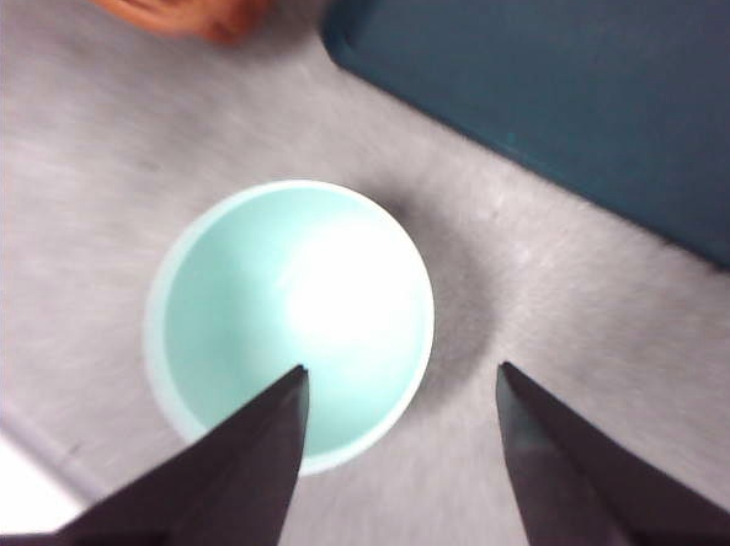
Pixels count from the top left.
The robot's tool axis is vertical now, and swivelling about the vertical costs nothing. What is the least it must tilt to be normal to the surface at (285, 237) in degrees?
74
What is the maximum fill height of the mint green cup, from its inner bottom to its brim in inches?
2.3
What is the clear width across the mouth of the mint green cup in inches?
4.3
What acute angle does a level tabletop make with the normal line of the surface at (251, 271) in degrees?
23
